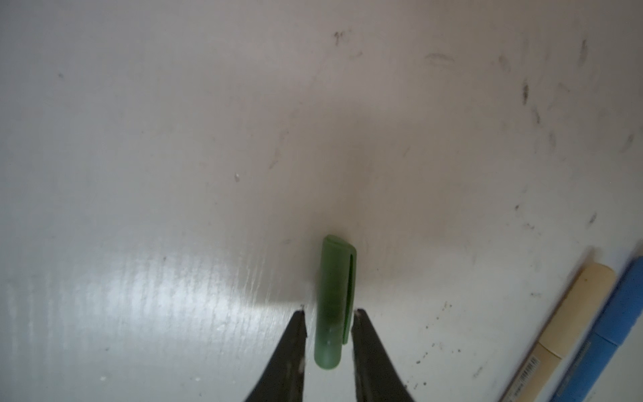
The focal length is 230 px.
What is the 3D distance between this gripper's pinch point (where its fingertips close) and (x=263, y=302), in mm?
31

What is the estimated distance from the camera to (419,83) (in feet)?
0.33

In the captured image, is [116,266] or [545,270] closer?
[116,266]

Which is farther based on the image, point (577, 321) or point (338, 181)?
point (577, 321)

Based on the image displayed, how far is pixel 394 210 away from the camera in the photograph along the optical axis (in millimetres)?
108

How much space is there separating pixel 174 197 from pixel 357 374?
0.305 feet

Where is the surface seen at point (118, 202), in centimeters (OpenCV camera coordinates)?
(-7.8, 0.2, 8.3)

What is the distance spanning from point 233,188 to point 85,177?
4.9 cm

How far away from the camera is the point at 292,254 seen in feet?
0.34

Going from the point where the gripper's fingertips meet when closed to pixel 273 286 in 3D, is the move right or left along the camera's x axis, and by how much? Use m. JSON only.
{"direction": "left", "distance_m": 0.025}

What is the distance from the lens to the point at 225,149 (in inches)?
3.45

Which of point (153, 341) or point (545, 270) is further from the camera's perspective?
point (545, 270)

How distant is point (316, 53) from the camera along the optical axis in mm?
88

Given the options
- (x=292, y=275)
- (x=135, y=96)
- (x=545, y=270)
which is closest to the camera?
(x=135, y=96)

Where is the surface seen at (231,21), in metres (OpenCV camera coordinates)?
(-0.035, -0.058, 0.081)

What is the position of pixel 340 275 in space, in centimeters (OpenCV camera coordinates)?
(0.5, 3.2, 9.6)

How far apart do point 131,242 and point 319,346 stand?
0.09m

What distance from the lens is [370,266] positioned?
111mm

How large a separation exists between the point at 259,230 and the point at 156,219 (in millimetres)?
39

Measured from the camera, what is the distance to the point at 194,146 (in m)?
0.09

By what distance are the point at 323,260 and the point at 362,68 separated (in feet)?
0.26

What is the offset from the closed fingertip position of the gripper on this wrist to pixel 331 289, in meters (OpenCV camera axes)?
(0.002, -0.012, 0.002)

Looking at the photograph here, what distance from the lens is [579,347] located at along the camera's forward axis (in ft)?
0.52

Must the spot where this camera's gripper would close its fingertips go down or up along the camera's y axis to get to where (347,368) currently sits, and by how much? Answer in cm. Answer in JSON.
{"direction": "down", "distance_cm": 3.6}

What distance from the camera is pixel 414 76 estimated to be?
9.8 cm

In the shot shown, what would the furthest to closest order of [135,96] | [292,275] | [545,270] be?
[545,270] > [292,275] > [135,96]

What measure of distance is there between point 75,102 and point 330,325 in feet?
0.40
